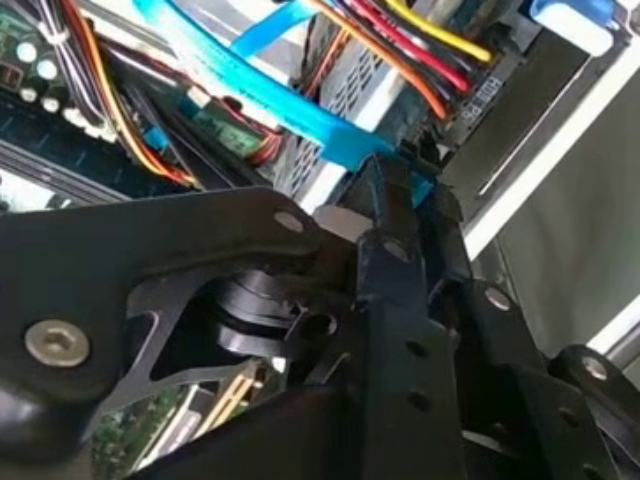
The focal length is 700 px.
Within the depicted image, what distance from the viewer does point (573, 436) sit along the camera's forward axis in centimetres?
8.8

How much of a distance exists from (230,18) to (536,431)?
249 mm

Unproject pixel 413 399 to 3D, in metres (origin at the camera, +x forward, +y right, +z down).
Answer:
(0.083, 0.011, 0.019)

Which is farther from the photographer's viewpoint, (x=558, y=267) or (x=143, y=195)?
(x=143, y=195)

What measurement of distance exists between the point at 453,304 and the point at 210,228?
4.8 centimetres

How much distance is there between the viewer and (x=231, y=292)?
108mm

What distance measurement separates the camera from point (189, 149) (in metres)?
0.249

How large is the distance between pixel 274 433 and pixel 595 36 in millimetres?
102

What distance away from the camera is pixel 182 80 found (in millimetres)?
252

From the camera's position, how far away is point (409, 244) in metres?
0.120

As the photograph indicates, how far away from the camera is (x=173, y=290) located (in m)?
0.094

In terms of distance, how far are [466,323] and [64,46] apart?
0.173 m

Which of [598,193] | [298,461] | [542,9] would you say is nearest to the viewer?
[298,461]

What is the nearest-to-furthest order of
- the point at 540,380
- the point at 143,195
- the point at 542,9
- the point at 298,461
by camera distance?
the point at 298,461, the point at 540,380, the point at 542,9, the point at 143,195

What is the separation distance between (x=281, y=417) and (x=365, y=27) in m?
0.090

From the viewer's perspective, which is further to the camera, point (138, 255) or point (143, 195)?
point (143, 195)

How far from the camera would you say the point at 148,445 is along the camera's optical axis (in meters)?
0.328

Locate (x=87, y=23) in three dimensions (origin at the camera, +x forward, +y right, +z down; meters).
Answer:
(0.233, -0.076, -0.071)

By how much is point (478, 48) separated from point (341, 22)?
0.029 meters

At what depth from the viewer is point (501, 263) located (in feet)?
0.913

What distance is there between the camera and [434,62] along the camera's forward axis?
14.5cm

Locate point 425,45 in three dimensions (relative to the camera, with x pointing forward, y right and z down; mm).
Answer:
(144, 22, -40)

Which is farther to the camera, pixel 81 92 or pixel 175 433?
pixel 175 433
